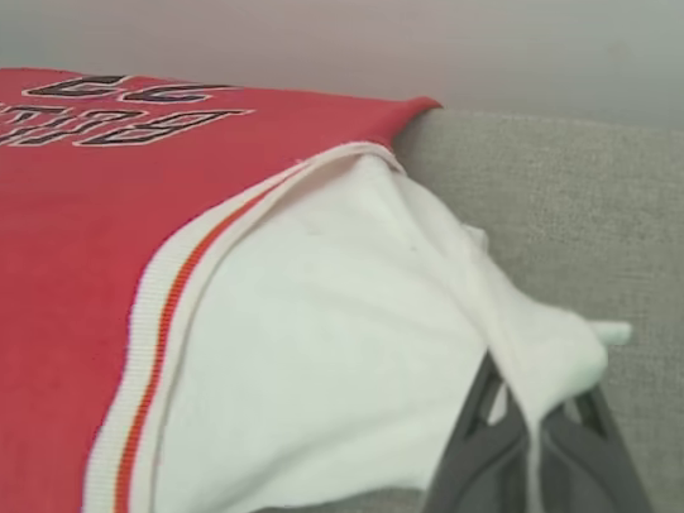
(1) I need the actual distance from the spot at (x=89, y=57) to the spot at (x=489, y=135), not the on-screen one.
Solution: roughly 15 inches
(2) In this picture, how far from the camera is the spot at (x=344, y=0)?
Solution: Somewhere near 16 inches.
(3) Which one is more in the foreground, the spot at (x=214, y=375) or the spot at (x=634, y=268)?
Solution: Should be the spot at (x=214, y=375).
